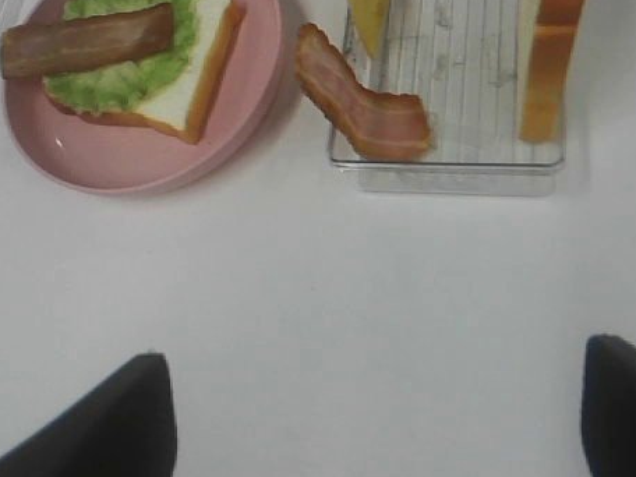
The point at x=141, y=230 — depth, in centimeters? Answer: 47.1 cm
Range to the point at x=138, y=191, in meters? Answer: 0.450 m
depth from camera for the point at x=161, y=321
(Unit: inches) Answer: 17.5 in
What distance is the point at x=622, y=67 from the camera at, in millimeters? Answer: 422 mm
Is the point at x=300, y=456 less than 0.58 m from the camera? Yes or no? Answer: Yes
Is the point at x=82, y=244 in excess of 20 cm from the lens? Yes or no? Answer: Yes
